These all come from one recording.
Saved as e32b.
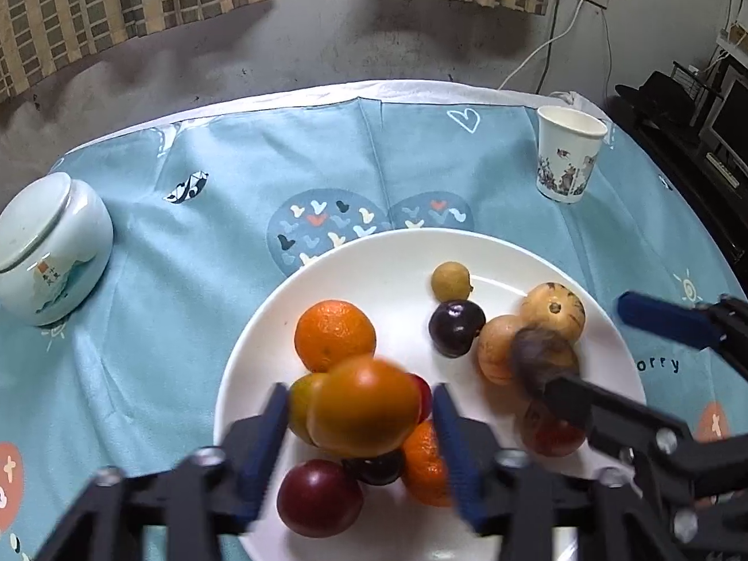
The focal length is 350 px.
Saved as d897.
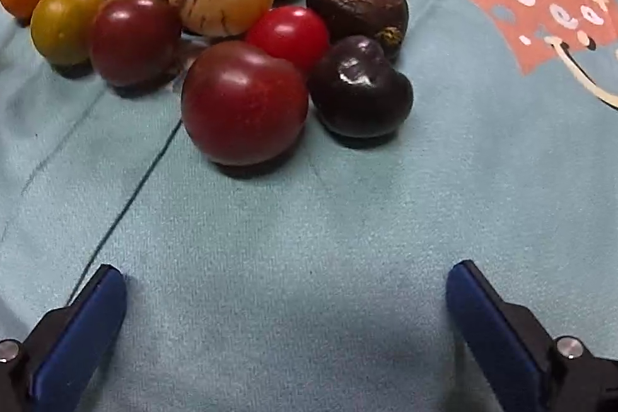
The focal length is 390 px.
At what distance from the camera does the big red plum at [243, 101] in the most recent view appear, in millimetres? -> Roughly 106 millimeters
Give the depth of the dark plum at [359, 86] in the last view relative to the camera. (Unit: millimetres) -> Roughly 120 millimeters
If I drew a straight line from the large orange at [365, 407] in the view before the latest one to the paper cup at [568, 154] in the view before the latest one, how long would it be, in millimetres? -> Roughly 292 millimeters
